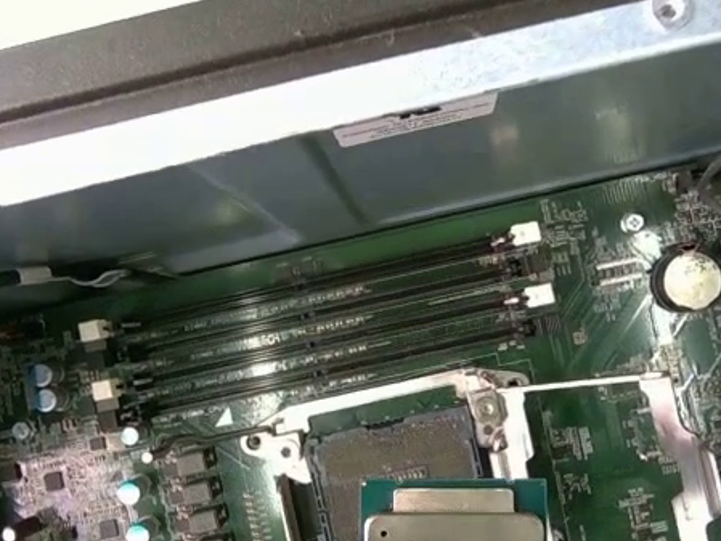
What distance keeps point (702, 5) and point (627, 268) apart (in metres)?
0.155

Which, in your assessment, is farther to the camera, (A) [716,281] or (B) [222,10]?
(A) [716,281]

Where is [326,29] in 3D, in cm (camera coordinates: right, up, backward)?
(-0.4, 2.8, -7.7)

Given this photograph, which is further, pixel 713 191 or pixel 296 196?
pixel 713 191

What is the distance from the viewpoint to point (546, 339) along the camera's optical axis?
0.712 feet

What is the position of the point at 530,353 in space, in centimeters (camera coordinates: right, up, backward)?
(5.9, -2.9, -21.7)

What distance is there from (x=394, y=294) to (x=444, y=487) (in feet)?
0.277

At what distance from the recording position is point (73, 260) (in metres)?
0.196

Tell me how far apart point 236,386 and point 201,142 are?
16.0 cm

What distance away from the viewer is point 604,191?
219mm

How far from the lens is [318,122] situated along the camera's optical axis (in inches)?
3.09

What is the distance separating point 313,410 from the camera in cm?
22.3

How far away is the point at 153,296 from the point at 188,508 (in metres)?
0.076

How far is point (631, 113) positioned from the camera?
0.142 m

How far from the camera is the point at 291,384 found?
0.738ft

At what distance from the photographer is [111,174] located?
80 millimetres

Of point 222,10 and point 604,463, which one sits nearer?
point 222,10
